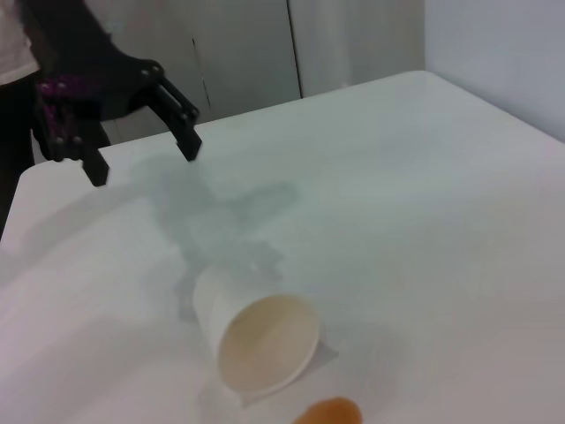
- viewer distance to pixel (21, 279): 520 millimeters
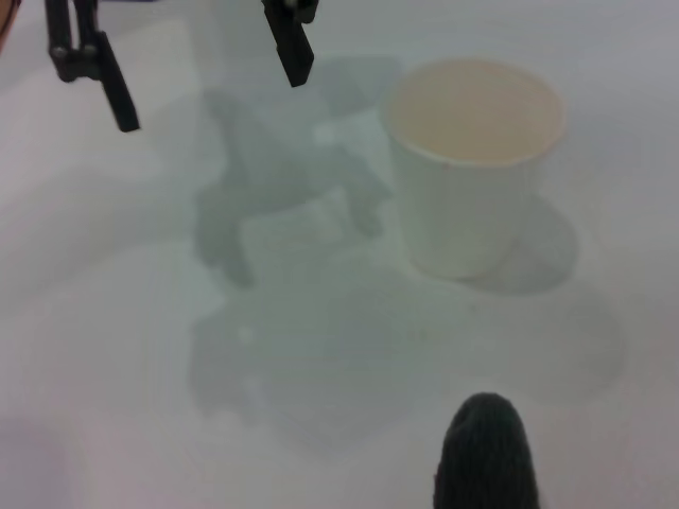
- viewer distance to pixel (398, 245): 342 millimeters
